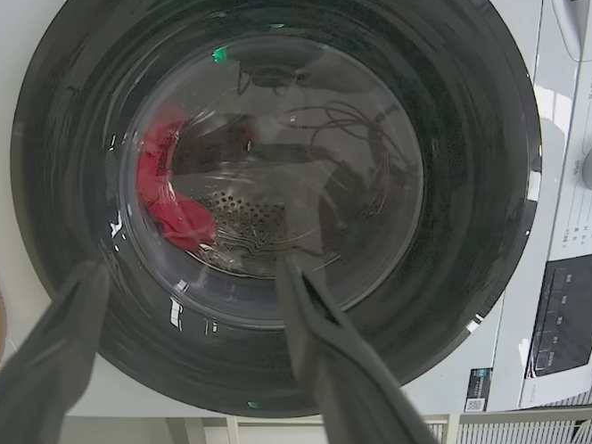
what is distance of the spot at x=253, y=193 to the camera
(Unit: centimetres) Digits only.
47.6
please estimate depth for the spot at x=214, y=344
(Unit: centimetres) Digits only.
44.3
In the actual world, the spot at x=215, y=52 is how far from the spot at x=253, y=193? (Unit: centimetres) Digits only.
16.3
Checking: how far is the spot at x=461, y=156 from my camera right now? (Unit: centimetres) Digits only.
38.6
